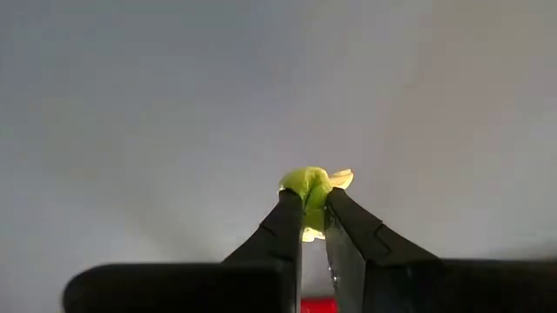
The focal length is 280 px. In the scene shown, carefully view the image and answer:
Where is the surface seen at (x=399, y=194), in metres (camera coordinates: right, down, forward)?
(0.095, 0.029, 0.221)

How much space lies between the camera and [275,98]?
176mm

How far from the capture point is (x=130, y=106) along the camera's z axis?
0.17 m

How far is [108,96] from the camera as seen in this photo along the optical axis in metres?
0.17

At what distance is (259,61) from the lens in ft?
0.54

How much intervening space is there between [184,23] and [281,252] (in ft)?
0.46

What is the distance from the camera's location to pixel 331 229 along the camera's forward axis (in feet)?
0.28

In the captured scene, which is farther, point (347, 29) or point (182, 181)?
point (182, 181)

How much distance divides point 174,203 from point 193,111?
0.261 feet

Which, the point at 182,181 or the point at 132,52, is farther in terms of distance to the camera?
the point at 182,181

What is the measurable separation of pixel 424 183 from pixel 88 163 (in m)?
0.25

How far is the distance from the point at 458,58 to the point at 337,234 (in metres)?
0.15

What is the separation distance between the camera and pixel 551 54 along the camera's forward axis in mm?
167

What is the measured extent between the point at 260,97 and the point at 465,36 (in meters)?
0.12

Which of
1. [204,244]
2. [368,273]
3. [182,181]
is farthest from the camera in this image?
[204,244]

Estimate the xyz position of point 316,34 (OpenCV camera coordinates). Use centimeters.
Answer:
(2.2, -6.9, 15.7)

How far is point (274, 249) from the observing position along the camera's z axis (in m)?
0.06

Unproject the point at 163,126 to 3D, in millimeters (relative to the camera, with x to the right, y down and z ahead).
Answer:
(-75, -20, 183)

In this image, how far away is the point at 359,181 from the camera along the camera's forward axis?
0.696 ft

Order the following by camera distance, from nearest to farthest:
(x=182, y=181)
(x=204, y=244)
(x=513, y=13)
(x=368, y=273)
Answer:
1. (x=368, y=273)
2. (x=513, y=13)
3. (x=182, y=181)
4. (x=204, y=244)

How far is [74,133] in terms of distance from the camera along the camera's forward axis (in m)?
0.18

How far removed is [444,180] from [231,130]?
0.541ft

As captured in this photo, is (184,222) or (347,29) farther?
(184,222)
